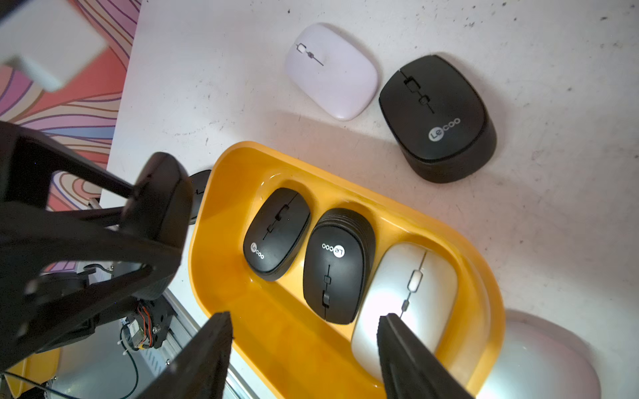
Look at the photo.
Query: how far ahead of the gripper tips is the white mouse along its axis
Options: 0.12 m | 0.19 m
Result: 0.19 m
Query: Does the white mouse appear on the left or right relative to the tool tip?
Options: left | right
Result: right
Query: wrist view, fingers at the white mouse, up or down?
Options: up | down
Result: up
